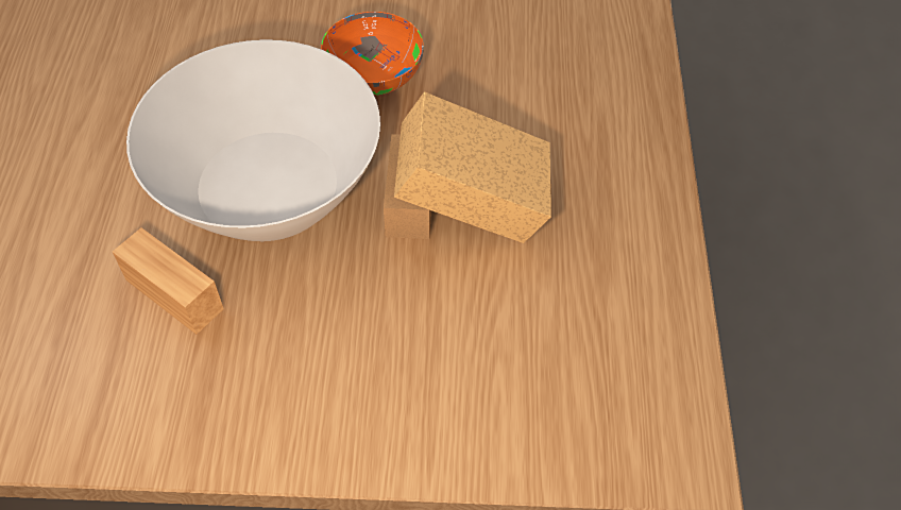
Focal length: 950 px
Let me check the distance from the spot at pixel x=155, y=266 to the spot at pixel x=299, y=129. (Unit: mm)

219

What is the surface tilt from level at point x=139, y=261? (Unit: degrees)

0

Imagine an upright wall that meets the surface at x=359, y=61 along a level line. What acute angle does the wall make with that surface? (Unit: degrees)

90

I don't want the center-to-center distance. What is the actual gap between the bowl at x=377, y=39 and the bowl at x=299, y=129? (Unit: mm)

26

